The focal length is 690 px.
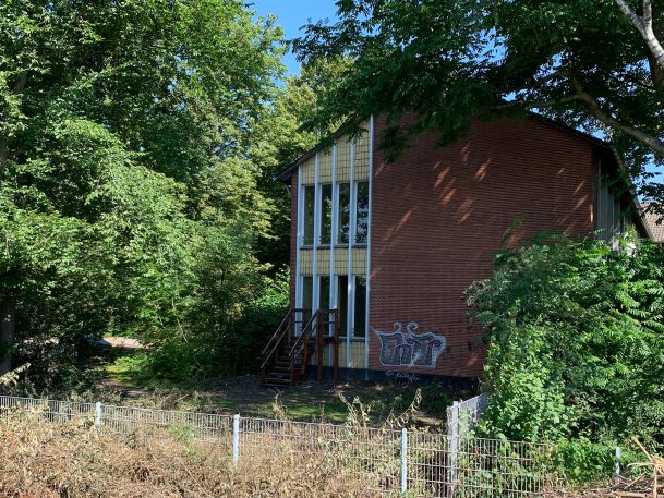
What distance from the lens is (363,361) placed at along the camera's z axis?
20660 millimetres

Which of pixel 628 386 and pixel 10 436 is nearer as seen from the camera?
pixel 10 436

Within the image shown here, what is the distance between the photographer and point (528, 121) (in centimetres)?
2047

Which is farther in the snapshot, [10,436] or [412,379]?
[412,379]

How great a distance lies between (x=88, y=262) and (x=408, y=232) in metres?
9.93

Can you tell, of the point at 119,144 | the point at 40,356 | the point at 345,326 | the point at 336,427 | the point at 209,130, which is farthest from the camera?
the point at 209,130

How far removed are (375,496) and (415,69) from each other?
9769 mm

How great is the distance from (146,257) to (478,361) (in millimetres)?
9954

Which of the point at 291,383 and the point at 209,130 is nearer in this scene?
the point at 291,383

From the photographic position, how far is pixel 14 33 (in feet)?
45.3

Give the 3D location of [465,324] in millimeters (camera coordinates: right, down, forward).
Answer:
(3812, 2164, 20083)

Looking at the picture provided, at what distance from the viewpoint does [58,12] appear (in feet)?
47.3

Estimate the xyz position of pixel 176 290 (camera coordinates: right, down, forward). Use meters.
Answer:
(-5.33, 1.42, 23.32)

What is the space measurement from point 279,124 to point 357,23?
1994cm

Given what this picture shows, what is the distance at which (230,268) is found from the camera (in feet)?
73.0

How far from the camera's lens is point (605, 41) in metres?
15.5

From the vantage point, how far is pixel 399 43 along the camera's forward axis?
14.8 metres

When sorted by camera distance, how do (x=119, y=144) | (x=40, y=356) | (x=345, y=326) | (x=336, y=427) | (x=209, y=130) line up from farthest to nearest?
(x=209, y=130), (x=345, y=326), (x=40, y=356), (x=119, y=144), (x=336, y=427)

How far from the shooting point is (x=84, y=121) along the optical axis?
43.8 feet

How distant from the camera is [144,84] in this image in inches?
653

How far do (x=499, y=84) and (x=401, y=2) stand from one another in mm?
3530

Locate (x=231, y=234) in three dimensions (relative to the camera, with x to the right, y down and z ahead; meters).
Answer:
(-3.33, -0.47, 22.71)

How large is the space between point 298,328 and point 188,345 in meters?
3.56
